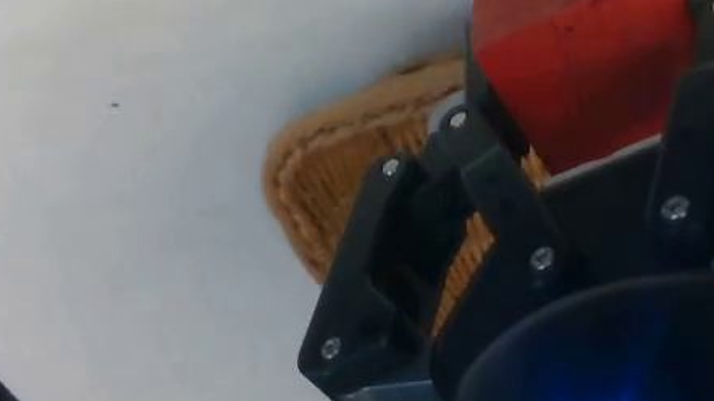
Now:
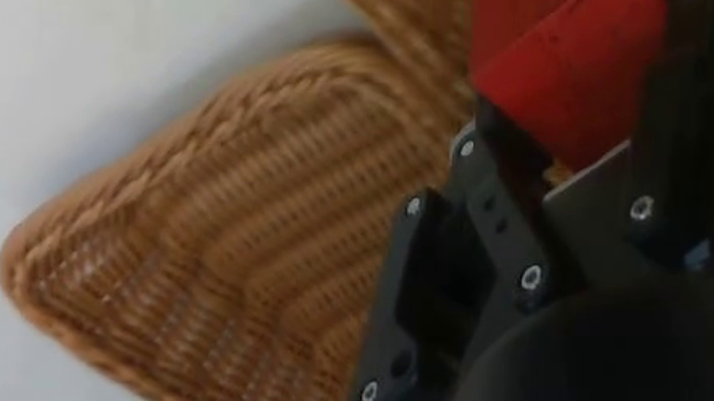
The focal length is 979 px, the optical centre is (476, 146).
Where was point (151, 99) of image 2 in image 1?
[426, 18]
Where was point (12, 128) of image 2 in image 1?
[273, 15]
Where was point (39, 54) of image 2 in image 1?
out of view
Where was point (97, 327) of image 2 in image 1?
[323, 229]
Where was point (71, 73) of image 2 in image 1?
out of view
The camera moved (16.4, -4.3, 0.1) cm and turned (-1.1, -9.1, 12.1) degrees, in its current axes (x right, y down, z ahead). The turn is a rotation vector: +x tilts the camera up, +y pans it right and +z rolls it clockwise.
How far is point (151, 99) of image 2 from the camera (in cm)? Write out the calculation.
Match in image 1: (426, 18)
Lens distortion: small
Corrected for the turn = (426, 18) rotated by (1.1, 9.1, -12.1) degrees = (553, -4)
Shift in x = 553 - 151 = 402 px
Pixels from centre = 553 - 476 = 77 px
Depth = (focal length * move right - pixels from centre * move ahead) / shift = (979 * 16.4 - 77 * 0.1) / 402 = (16055.6 - 7.7) / 402 = 16047.9 / 402 = 39.9 cm
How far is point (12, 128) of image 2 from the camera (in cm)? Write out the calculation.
Match in image 1: (273, 15)
Lens distortion: small
Corrected for the turn = (273, 15) rotated by (1.1, 9.1, -12.1) degrees = (406, 27)
Shift in x = 406 - 12 = 394 px
Pixels from centre = 406 - 476 = -70 px
Depth = (focal length * move right - pixels from centre * move ahead) / shift = (979 * 16.4 - (-70) * 0.1) / 394 = (16055.6 - (-7)) / 394 = 16062.6 / 394 = 40.8 cm
